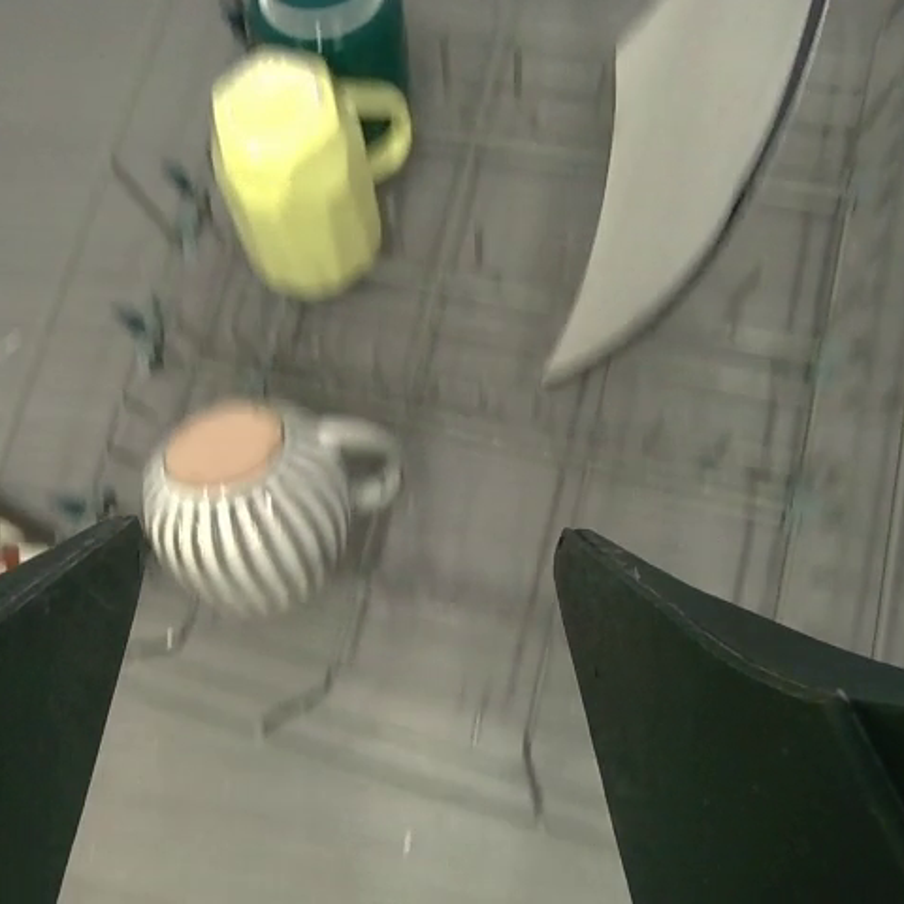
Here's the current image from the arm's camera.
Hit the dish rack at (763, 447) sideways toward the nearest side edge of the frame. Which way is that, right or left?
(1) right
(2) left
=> (1) right
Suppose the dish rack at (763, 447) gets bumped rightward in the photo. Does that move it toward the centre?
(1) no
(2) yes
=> (1) no
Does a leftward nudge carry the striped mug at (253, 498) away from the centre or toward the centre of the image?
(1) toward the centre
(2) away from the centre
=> (2) away from the centre
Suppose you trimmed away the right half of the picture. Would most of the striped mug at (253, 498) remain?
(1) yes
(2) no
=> (1) yes
